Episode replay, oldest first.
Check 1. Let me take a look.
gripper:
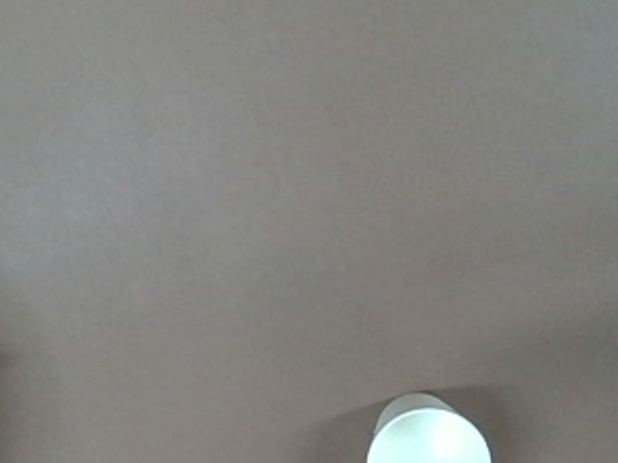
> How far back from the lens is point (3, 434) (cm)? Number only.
60.0
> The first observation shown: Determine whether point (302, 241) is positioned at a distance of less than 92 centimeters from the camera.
Yes
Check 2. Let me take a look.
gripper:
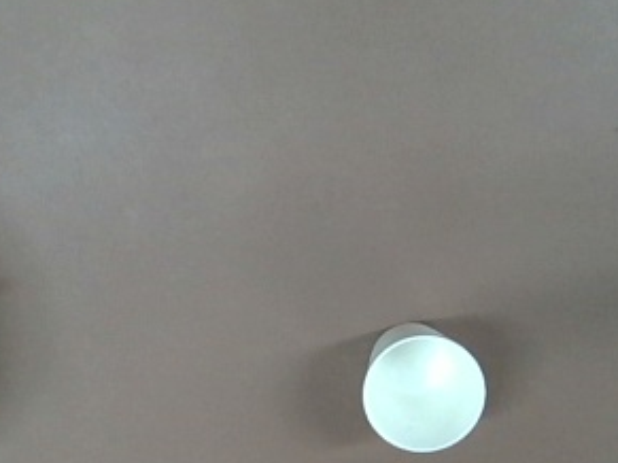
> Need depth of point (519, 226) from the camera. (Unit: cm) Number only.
58.7
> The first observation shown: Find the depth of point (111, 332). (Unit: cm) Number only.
59.3
